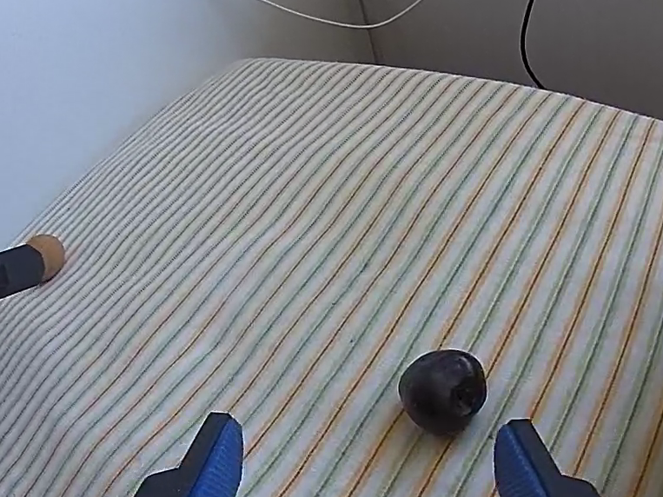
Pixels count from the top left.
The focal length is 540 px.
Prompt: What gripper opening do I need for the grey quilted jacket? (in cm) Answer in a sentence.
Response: I can't tell, because I don't see any grey quilted jacket.

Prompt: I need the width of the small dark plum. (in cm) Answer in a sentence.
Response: The true width of the small dark plum is 2.4 cm.

